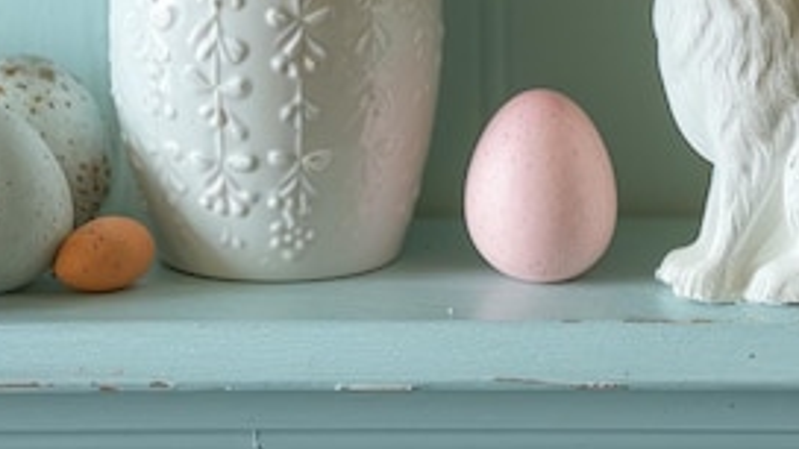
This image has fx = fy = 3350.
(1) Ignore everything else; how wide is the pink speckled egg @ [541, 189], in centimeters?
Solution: around 5.0 centimeters
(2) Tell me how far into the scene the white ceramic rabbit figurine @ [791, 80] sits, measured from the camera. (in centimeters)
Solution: around 109.5 centimeters
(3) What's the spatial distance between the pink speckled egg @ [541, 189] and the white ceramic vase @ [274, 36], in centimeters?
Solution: around 10.2 centimeters
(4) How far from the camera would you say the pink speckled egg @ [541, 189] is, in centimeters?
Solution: around 111.2 centimeters
